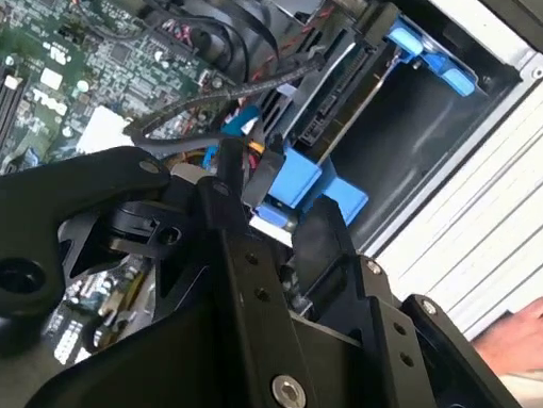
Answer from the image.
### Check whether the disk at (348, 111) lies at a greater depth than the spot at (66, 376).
Yep.

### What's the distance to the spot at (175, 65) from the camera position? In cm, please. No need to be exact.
Approximately 32 centimetres.

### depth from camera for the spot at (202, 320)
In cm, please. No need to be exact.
8 centimetres or so.

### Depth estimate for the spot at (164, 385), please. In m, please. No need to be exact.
0.07 metres.

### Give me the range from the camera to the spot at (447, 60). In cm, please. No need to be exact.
That's 20 centimetres.

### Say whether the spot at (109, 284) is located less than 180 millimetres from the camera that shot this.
Nope.

